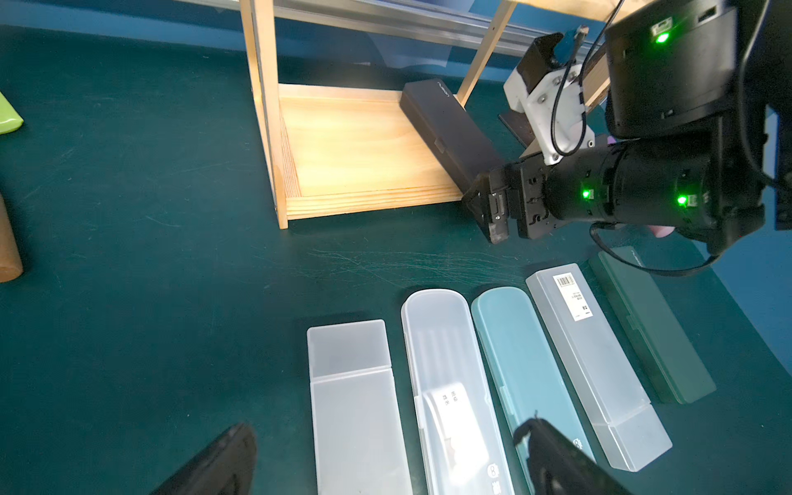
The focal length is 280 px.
### Should the end effector go left or right so it's aligned with the dark green case located at (651, 325)? Reply in plain English.
Relative to the end effector, the dark green case located at (651, 325) falls on the right.

### What is the Euclidean distance from the gripper fingertips to the light teal case located at (522, 368)? Measure in cm. Reply in plain English.
The light teal case located at (522, 368) sits 24.4 centimetres from the gripper's fingertips.

### How far forward of the tool tip is the dark green case located at (651, 325), along the tool axis? Measure in cm. Reply in plain English.
Along the tool axis, the dark green case located at (651, 325) sits beyond the tool tip by 22.4 centimetres.

